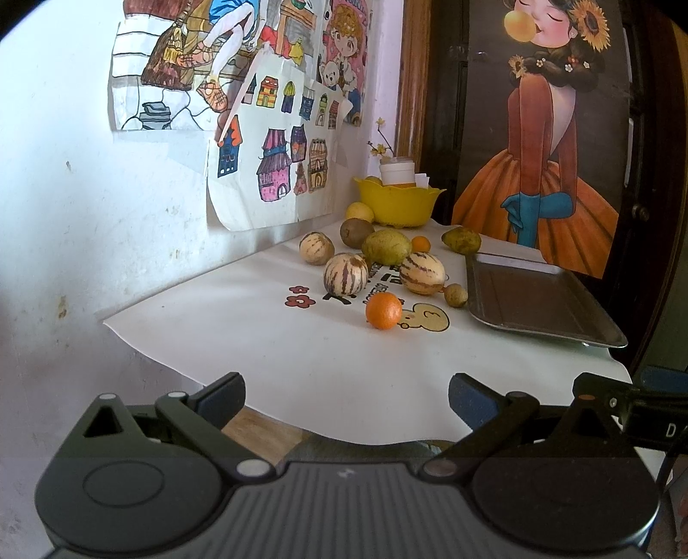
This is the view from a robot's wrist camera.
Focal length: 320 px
What is the distance between the large green pear-shaped fruit at column 386, row 246 and the brown kiwi at column 356, row 232, measured point to point? Use cm. Digits only.
Answer:
8.7
120 cm — is the brown kiwi at column 356, row 232 closer than that to the camera? (Y/N)
Answer:
Y
Depth to the small round orange at column 384, row 311, please. Use cm. Digits only.
Answer:
27.9
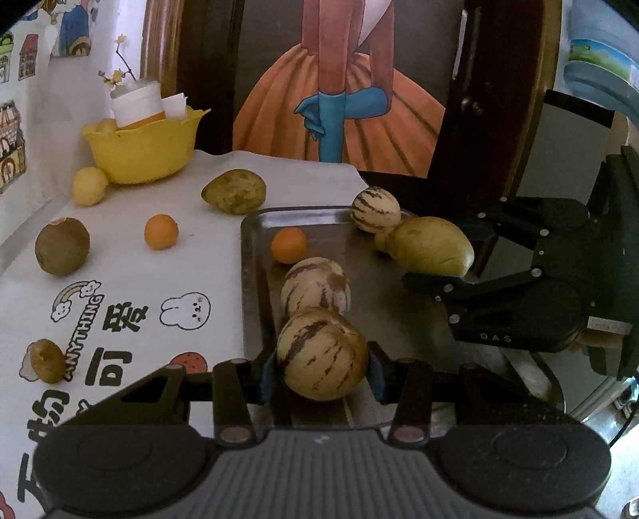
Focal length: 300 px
What is the distance between the small orange at column 288, row 244 and the yellow bowl at column 144, row 150, measured point to point? Use cm. Digits only.
Answer:
27.3
24 cm — is the yellow bowl at column 144, row 150 closer than that to the camera? (Y/N)
Answer:
N
Depth to pixel column 335, row 88, please. Use cm. Digits only.
Answer:
66.0
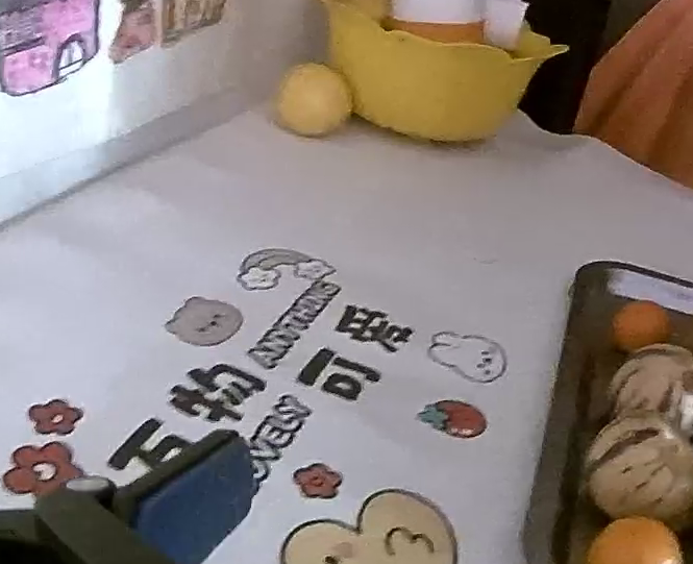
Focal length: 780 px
What is the distance between the lemon at column 313, row 99 and the yellow bowl at column 436, row 76, measured point to point? Use cm. Digits only.
Answer:
9.6
23 cm — is the yellow bowl at column 436, row 76 closer than that to the camera? (Y/N)
Answer:
N
Depth to the steel tray at column 552, row 446, please. Use cm. Digits only.
Answer:
31.8
